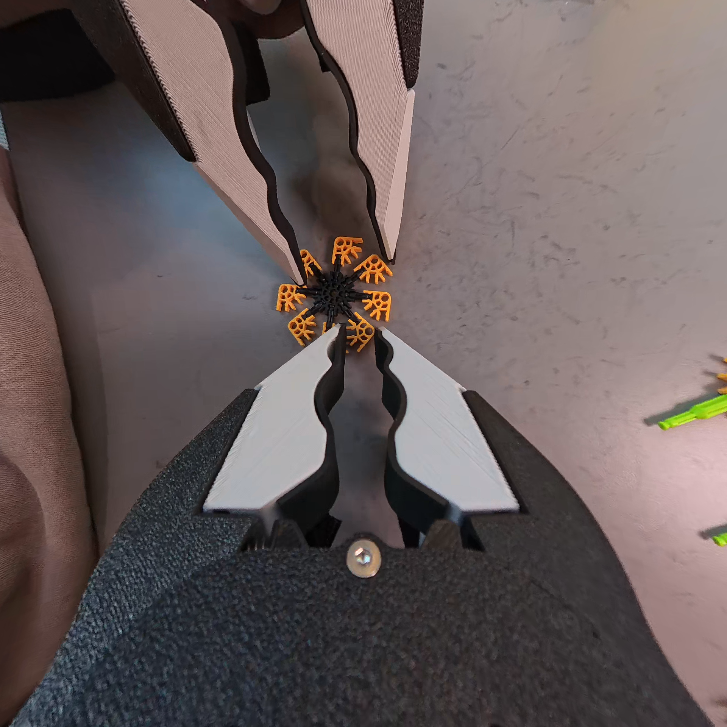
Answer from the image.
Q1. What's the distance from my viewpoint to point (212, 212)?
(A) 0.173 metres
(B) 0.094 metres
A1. A

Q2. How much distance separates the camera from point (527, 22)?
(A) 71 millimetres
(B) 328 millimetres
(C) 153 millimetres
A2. C

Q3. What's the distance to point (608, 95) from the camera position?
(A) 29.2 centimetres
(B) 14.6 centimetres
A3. B

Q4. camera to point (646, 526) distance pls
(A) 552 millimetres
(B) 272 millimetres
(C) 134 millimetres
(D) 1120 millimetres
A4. C

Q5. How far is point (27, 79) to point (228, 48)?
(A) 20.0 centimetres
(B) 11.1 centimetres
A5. A

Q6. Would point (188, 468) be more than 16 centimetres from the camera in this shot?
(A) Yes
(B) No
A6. B

